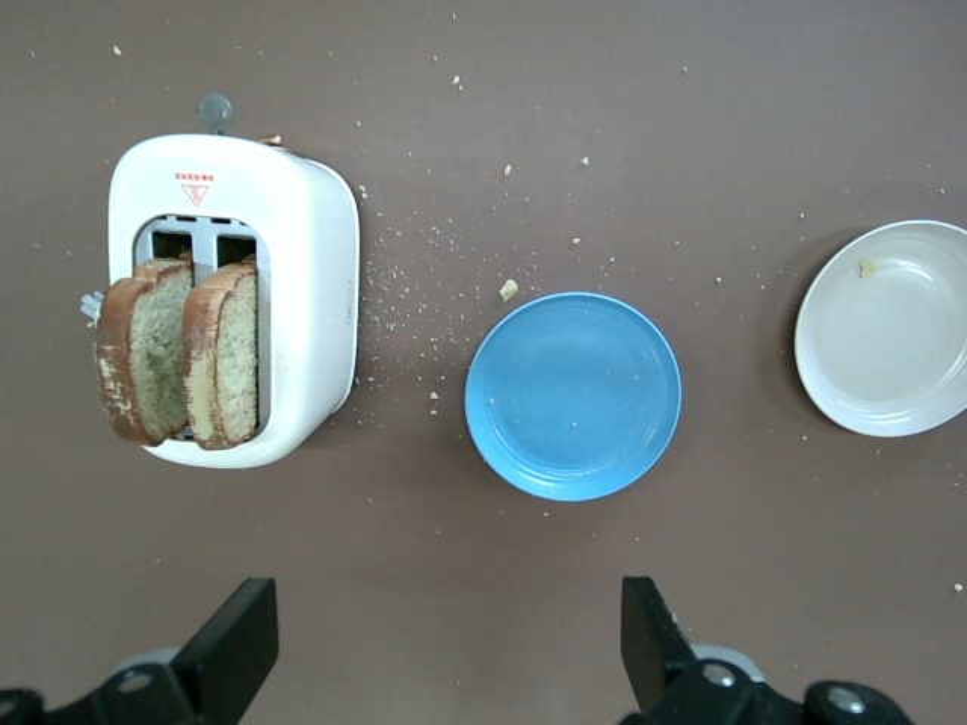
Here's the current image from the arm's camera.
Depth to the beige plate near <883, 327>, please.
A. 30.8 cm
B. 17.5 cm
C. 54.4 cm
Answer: C
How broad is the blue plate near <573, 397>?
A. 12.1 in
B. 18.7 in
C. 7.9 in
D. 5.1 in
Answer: C
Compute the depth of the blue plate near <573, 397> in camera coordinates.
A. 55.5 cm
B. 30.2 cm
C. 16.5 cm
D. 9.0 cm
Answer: A
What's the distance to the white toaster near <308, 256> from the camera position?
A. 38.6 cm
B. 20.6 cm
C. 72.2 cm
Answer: A
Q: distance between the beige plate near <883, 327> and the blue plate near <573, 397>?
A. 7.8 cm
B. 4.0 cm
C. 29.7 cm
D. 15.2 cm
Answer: C
